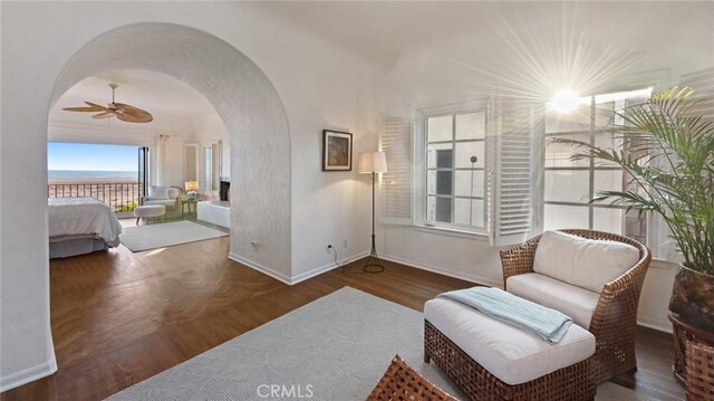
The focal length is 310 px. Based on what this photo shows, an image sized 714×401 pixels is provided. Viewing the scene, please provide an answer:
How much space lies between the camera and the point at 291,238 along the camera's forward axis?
3.46 meters

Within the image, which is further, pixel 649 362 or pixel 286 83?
pixel 286 83

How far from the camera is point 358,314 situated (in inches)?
108

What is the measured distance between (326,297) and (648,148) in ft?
9.88

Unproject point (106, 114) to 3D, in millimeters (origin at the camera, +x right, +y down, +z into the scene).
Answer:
(-4252, -1458, 5312)

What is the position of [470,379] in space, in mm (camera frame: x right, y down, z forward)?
(600, 946, 1659)

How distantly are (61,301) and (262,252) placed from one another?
1.91 m

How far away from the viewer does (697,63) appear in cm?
236

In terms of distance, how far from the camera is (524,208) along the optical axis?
327cm

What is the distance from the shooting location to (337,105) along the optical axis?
12.8 feet

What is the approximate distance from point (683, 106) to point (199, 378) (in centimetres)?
389

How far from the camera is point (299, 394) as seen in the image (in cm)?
179

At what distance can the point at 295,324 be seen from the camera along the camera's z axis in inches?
101

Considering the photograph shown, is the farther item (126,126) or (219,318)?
(126,126)

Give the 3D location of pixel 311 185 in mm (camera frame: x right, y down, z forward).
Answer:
(-530, -170, 3672)

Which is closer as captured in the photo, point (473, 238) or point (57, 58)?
point (57, 58)

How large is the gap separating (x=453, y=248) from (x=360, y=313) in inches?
61.0

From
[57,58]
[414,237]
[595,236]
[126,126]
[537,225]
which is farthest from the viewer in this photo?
[126,126]

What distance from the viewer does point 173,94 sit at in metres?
6.06

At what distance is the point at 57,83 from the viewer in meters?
2.15

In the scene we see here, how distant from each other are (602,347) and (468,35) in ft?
10.5

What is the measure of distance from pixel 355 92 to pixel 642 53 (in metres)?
2.85

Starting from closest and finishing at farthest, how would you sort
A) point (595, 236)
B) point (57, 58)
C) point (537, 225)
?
point (57, 58) < point (595, 236) < point (537, 225)
